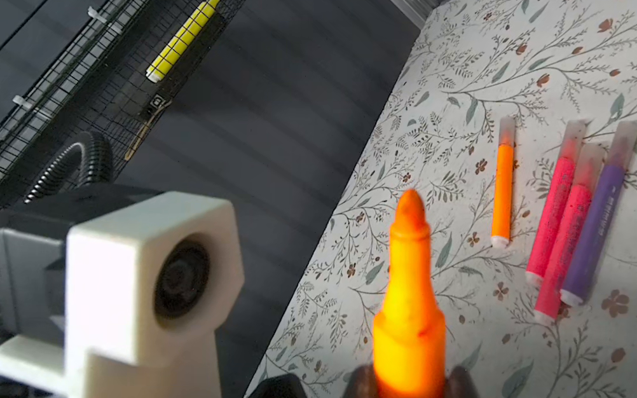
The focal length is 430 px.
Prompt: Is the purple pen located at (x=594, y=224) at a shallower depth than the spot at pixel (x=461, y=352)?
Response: Yes.

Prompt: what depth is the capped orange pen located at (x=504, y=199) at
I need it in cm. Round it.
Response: Approx. 35 centimetres.

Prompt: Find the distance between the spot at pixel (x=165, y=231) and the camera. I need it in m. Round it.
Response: Approx. 0.11 metres.

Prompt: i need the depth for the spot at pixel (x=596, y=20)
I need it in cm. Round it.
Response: Approx. 36 centimetres.

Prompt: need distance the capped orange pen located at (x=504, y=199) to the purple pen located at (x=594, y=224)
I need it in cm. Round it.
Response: Approx. 9 centimetres.

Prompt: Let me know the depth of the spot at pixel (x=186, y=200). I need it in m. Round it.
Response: Approx. 0.12 metres.

